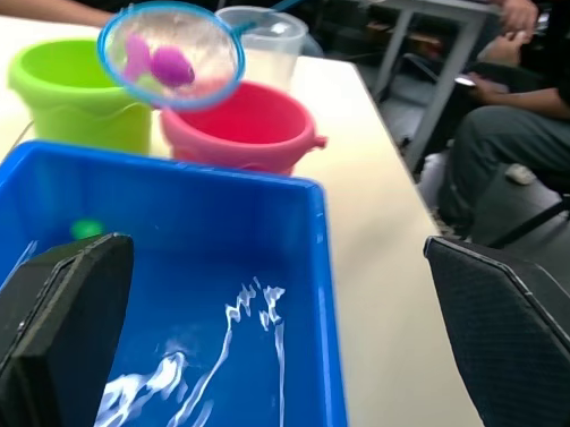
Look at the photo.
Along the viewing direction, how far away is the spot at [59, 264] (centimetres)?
6.8 cm
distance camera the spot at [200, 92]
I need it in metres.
0.264 m
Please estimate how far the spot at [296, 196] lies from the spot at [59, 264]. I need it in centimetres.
20.9 cm
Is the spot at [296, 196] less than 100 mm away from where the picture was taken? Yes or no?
no
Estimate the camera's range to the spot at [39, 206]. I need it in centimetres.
26.9 cm
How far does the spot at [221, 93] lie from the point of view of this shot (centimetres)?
26.7 cm
